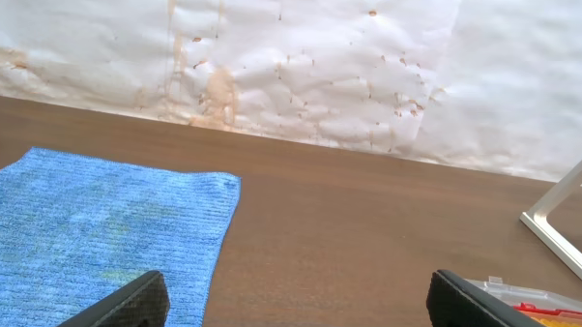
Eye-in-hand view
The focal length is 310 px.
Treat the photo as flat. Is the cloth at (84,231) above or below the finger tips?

The cloth at (84,231) appears above the finger tips in the photo.

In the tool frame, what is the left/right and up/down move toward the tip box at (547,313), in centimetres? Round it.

Shift 21 centimetres right and 14 centimetres down.

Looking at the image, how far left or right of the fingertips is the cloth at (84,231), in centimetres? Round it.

23 centimetres left or so.

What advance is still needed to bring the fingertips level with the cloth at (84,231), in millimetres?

181 millimetres along the approach axis.

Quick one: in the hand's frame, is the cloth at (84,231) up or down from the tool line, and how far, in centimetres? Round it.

Move the gripper 13 centimetres down.

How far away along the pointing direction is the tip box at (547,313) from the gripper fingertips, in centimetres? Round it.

Close to 12 centimetres.

